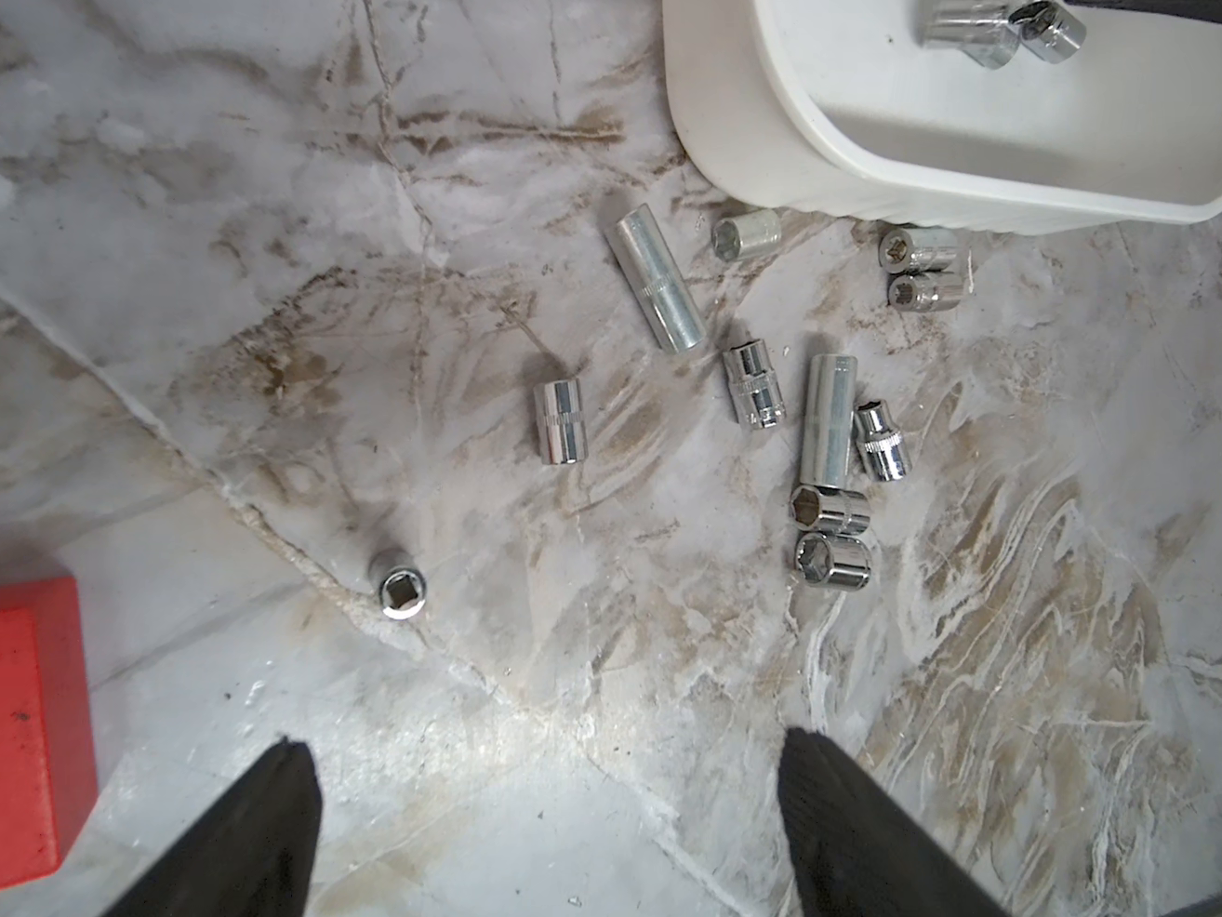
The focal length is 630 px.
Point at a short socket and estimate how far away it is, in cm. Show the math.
Location: (756, 394)
Edge pixels: (742, 345), (765, 428)
Apparent size = sqrt((765 - 742)^2 + (428 - 345)^2) = 86 px
Physical size ≈ 2.9 cm
Distance from the camera = focal length * physical size / apparent size = 630 * 2.9 / 86 = 21.2 cm
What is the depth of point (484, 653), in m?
0.203
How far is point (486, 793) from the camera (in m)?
0.203
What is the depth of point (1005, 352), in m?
0.289
